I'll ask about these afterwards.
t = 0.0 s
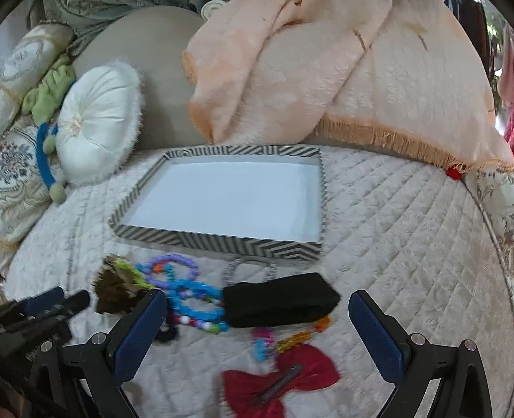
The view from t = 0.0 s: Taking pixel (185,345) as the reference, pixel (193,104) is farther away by 26.1 centimeters.
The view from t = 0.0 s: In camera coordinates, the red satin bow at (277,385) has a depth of 13.5 centimeters.
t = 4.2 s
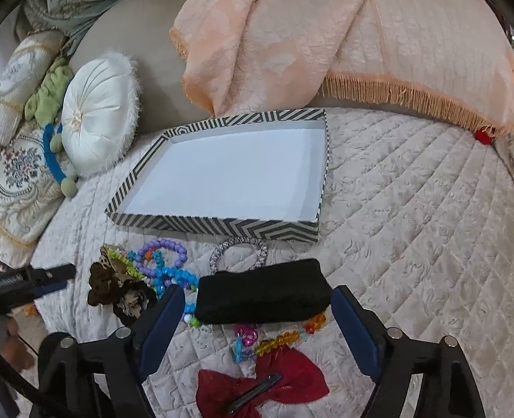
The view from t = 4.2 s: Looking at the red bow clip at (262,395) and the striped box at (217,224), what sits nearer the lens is the red bow clip.
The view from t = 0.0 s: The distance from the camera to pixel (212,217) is 32.8 centimeters.
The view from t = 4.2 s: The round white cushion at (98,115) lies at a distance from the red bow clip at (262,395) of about 63.9 centimeters.
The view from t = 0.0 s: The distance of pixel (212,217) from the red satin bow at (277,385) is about 24.9 centimeters.
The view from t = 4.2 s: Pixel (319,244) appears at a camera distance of 21.2 centimeters.
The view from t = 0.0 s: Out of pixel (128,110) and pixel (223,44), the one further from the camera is pixel (128,110).
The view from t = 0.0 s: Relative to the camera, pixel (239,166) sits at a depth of 42.8 centimeters.
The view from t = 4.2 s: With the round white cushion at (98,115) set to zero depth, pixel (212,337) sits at -24.8 centimeters.
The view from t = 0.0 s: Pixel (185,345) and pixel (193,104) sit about 46.9 centimeters from each other.
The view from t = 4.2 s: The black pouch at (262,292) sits 15.0 centimeters from the camera.
